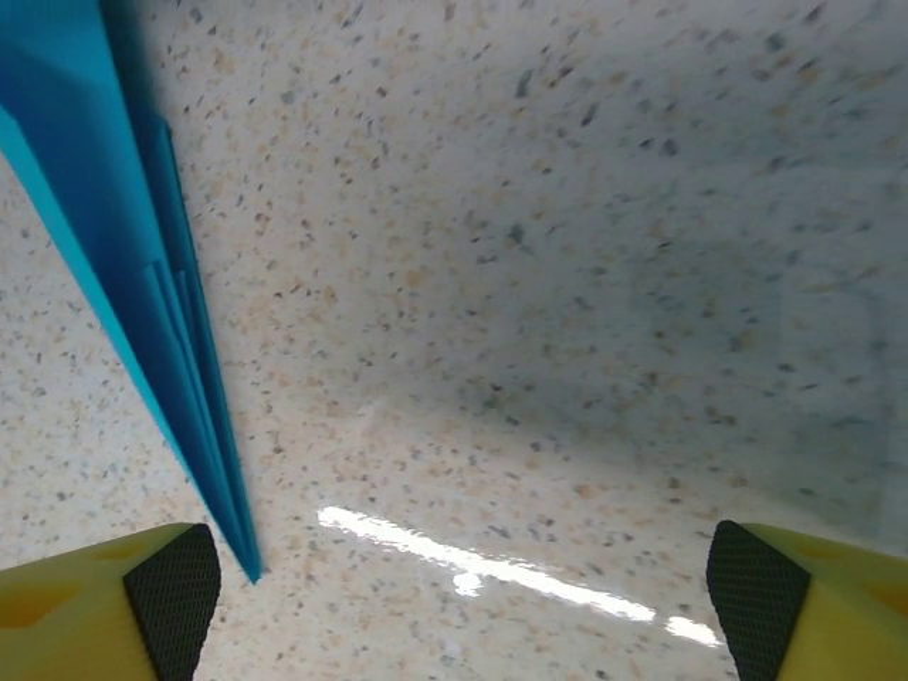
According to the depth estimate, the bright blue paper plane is 0.151 m from the camera.
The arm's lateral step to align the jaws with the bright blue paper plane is 0.103 m to the left.
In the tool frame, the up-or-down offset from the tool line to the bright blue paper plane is 0.054 m up.
